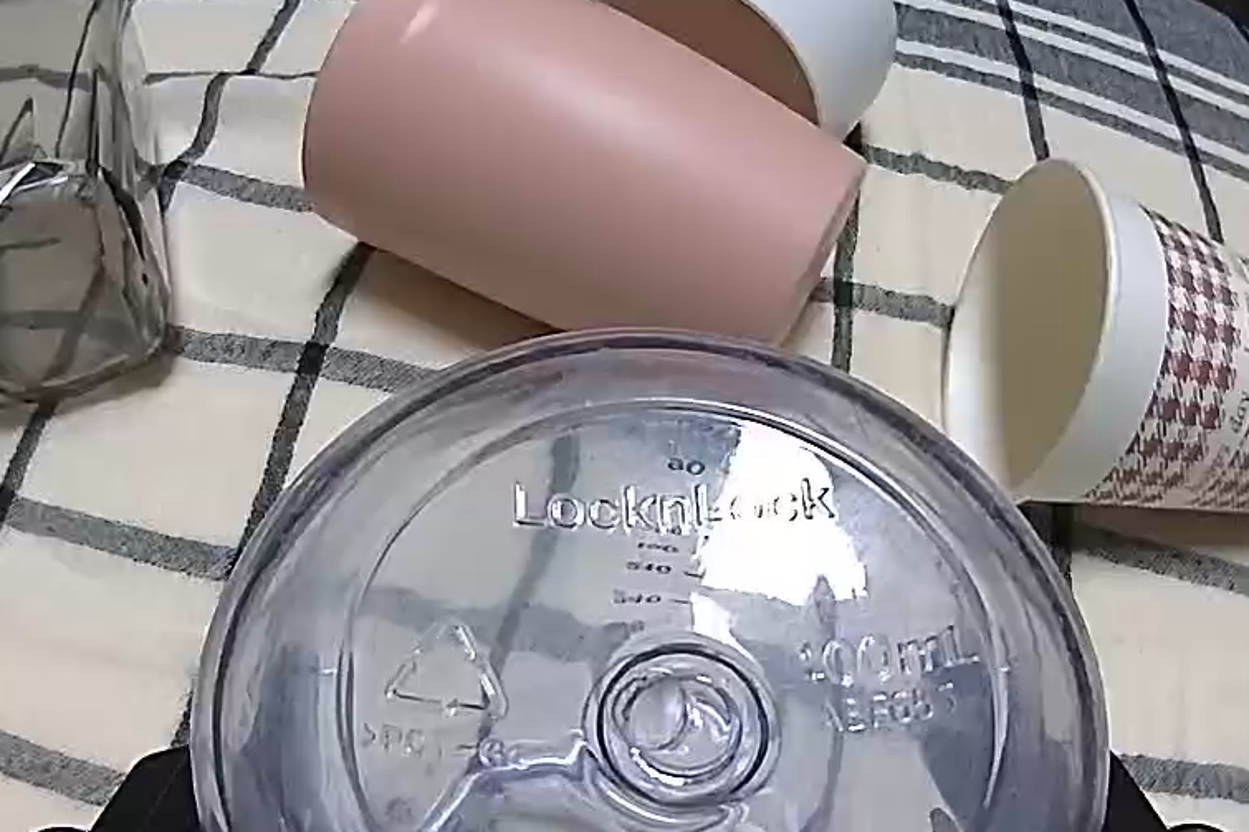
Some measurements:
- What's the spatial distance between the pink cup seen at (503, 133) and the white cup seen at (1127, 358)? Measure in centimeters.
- 12.5 cm
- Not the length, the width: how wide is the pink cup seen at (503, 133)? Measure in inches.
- 2.6 in
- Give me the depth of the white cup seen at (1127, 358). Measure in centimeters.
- 16.9 cm
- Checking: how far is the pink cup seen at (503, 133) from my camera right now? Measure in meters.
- 0.193 m
